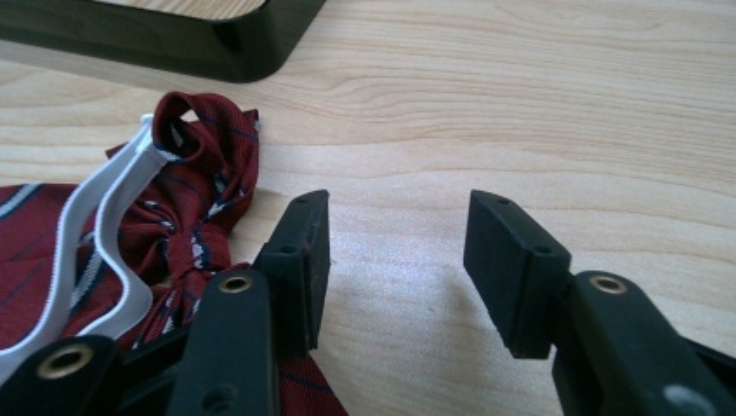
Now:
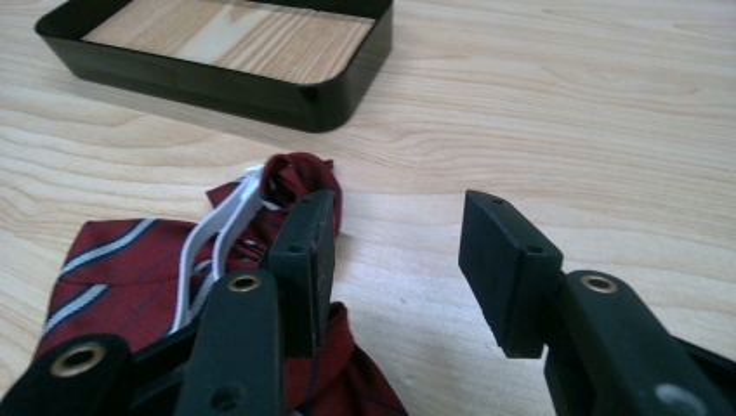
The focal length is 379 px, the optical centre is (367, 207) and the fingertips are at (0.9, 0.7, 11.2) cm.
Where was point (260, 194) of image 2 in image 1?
[154, 142]
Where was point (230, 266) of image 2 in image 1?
[123, 231]
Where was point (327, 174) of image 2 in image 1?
[244, 121]
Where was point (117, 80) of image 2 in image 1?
[10, 33]
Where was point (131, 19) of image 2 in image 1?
out of view
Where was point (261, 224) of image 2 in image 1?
[165, 181]
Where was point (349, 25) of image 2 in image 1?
out of view
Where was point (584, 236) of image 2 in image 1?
[539, 181]
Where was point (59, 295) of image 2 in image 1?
out of view
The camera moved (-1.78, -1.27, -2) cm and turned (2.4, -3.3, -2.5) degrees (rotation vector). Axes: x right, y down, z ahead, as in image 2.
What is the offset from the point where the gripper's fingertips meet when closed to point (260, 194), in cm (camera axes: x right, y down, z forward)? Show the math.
In image 1: (154, 142)
Lens distortion: small
With the camera's turn undone = (154, 142) rotated by (-2.4, 3.3, 2.5) degrees = (186, 151)
Disparity in x = 186 - 260 = -74 px
Pixels from centre = 186 - 367 = -181 px
Depth = (focal length · move right - pixels from centre · move ahead) / disparity = (379 · (-1.78) - (-181) · (-2)) / (-74) = (-674.62 - 362) / (-74) = -1036.62 / (-74) = 14.0 cm
Right of the camera = (x - centre x) · depth / focal length = (260 - 367) · 14.0 / 379 = -4.0 cm
Down from the camera = (y - centre y) · depth / focal length = (194 - 207) · 14.0 / 379 = -0.5 cm
Offset = (right, down, depth) - fingertips = (-4.0, -0.5, 14.0) - (0.9, 0.7, 11.2) = (-4.9, -1.2, 2.8) cm
Is that point where the fingertips would close? no
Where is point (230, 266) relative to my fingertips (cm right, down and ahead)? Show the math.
In image 1: (123, 231)
Lens distortion: small
With the camera's turn undone = (123, 231) rotated by (-2.4, 3.3, 2.5) degrees = (151, 236)
Disparity in x = 151 - 230 = -79 px
Pixels from centre = 151 - 367 = -216 px
Depth = (focal length · move right - pixels from centre · move ahead) / disparity = (379 · (-1.78) - (-216) · (-2)) / (-79) = (-674.62 - 432) / (-79) = -1106.62 / (-79) = 14.0 cm
Right of the camera = (x - centre x) · depth / focal length = (230 - 367) · 14.0 / 379 = -5.1 cm
Down from the camera = (y - centre y) · depth / focal length = (266 - 207) · 14.0 / 379 = 2.2 cm
Offset = (right, down, depth) - fingertips = (-5.1, 2.2, 14.0) - (0.9, 0.7, 11.2) = (-6.0, 1.5, 2.8) cm
Is that point where the fingertips would close? no
